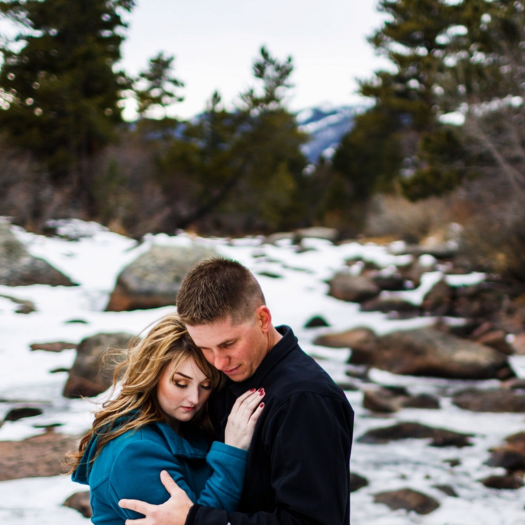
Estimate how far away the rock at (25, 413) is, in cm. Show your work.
Edges: (3, 419), (41, 409)
Physical size ≈ 32.3 cm
Apparent size = √((41 − 3)² + (419 − 409)²) = 39 px
Focal length ≈ 700 px
Depth = focal length × physical size ÷ apparent size = 700 × 32.3 ÷ 39 = 579.7 cm
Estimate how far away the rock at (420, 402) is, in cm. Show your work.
Edges: (401, 403), (439, 403)
Physical size ≈ 38.9 cm
Apparent size = 439 − 401 = 38 px
Depth = focal length × physical size ÷ apparent size = 700 × 38.9 ÷ 38 = 716.6 cm
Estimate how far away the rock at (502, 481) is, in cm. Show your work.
Edges: (483, 484), (522, 478)
Physical size ≈ 28.8 cm
Apparent size = √((522 − 483)² + (484 − 478)²) = 39 px
Depth = focal length × physical size ÷ apparent size = 700 × 28.8 ÷ 39 = 516.9 cm
